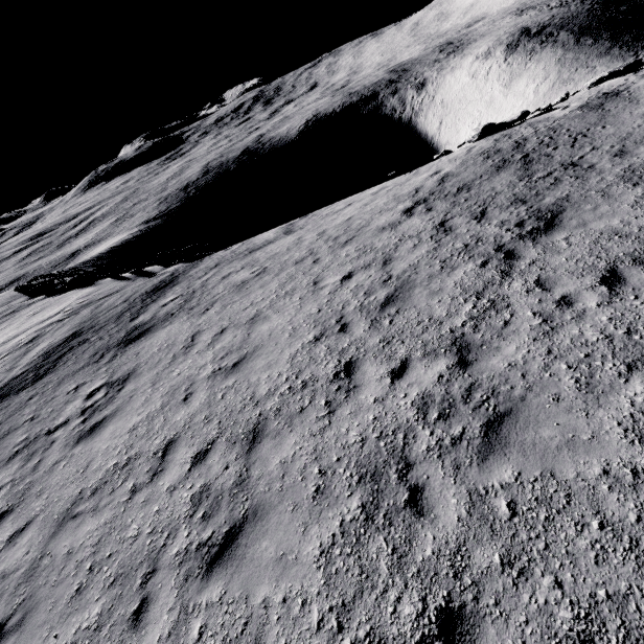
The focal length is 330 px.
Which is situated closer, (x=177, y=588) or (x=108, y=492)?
(x=177, y=588)

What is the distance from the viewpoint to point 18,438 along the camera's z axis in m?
9.66

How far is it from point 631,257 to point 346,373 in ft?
18.8

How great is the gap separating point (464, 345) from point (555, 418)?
6.17ft

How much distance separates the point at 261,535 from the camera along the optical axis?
4.83 m

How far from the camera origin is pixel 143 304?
1444 cm

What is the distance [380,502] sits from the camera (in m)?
4.56

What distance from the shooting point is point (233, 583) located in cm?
448

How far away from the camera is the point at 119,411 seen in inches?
344

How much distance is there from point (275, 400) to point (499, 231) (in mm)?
6884

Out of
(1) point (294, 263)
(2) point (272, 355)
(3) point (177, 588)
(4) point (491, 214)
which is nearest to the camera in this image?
(3) point (177, 588)

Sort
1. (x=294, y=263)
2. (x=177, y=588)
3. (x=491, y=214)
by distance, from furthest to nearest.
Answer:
(x=294, y=263) → (x=491, y=214) → (x=177, y=588)

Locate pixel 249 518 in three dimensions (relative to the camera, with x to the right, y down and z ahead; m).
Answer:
(-1.11, 2.99, 5.11)

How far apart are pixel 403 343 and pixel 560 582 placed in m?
4.10

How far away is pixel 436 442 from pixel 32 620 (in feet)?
22.1

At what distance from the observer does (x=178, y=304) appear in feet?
42.3

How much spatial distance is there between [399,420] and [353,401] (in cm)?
96

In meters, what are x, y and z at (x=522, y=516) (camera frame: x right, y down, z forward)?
(2.31, 2.25, 3.83)

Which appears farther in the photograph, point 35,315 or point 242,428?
point 35,315

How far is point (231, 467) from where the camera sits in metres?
5.97

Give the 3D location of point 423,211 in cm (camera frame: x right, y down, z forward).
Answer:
(336, -363, 1100)

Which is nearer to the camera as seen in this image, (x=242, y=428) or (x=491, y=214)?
(x=242, y=428)

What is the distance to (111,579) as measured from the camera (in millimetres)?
5211
